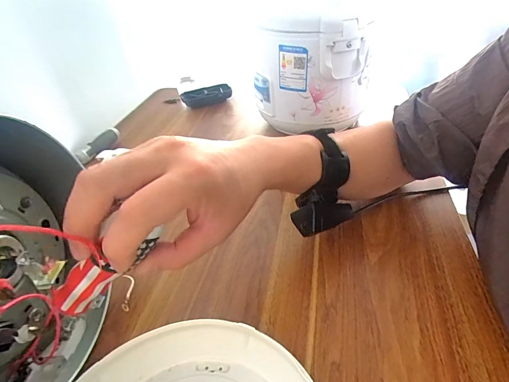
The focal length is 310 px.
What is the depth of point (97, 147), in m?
0.54
